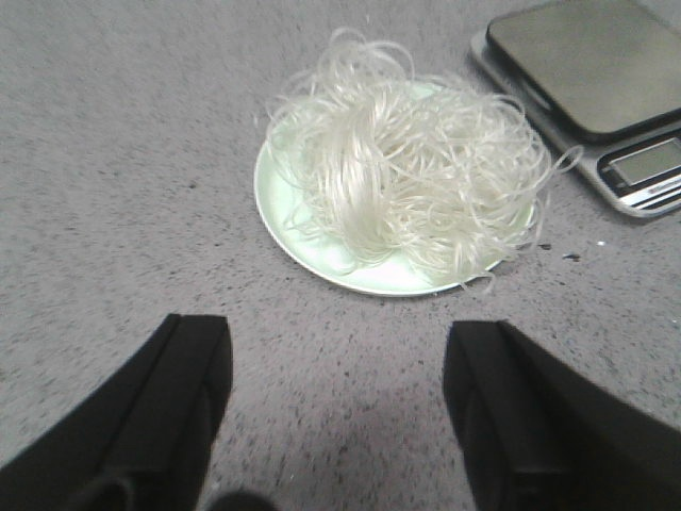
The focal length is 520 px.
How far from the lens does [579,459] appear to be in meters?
0.075

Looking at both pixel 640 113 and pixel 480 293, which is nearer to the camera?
pixel 480 293

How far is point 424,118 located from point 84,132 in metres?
0.263

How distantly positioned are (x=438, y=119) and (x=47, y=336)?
256 millimetres

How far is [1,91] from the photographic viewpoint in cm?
42.8

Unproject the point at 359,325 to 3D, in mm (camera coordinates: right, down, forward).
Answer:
(10, 54, 304)

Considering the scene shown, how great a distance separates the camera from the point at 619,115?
1.144 ft

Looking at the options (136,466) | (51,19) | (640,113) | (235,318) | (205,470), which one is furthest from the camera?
(51,19)

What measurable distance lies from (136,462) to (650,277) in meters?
0.328

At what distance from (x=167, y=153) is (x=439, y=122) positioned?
0.669 feet

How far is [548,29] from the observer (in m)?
0.402

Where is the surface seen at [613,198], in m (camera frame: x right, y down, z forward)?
(0.170, -0.021, 0.329)

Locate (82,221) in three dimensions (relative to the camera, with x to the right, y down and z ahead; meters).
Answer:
(-0.172, -0.007, 0.350)

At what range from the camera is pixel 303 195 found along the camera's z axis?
34.5 cm

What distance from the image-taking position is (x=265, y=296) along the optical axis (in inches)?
12.41

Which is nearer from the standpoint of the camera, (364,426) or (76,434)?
(76,434)

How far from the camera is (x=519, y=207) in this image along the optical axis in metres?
0.314

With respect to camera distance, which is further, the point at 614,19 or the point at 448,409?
the point at 614,19

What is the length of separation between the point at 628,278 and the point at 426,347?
0.437 feet

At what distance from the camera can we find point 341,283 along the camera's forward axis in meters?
0.295

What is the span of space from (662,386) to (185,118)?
0.360 m

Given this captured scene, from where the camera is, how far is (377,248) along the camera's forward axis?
305mm

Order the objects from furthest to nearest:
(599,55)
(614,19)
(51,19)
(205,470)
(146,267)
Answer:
(51,19) > (614,19) > (599,55) > (146,267) > (205,470)
